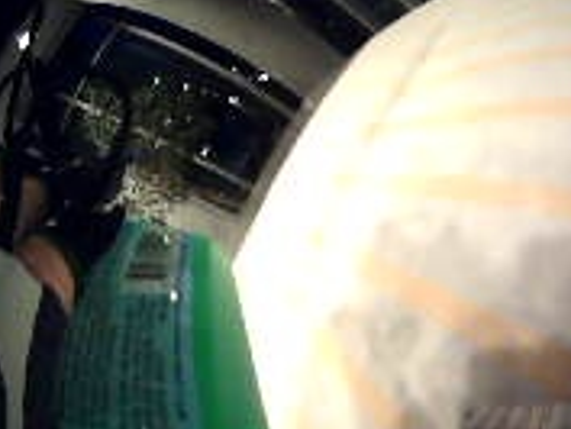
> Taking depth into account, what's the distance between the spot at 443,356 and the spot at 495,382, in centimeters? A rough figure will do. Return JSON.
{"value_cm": 3}
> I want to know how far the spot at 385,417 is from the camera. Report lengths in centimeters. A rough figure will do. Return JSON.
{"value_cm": 11}
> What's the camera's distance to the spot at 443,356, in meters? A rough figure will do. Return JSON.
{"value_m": 0.10}
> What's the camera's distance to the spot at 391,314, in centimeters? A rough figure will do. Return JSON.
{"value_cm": 14}
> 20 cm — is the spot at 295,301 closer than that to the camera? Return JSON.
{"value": false}
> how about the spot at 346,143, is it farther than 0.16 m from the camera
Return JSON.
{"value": true}
